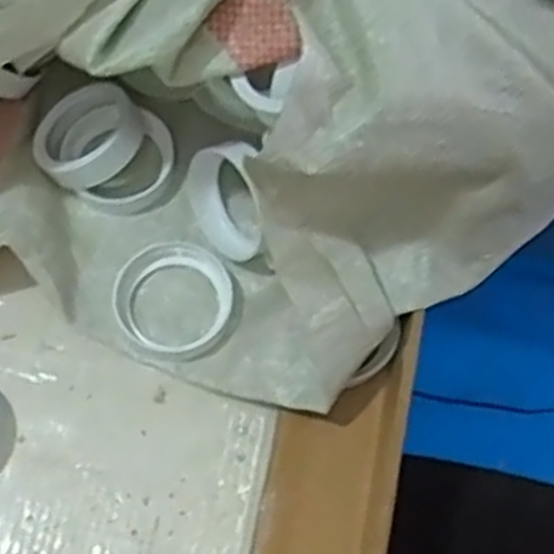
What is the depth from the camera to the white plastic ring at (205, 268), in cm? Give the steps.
Edges: (112, 300), (239, 300)
Actual span across the line of sight ≈ 5.8 cm
Apparent span = 239 - 112 = 127 px
Focal length ≈ 890 px
Distance from the camera = focal length × actual span / apparent span = 890 × 5.8 / 127 = 40.6 cm
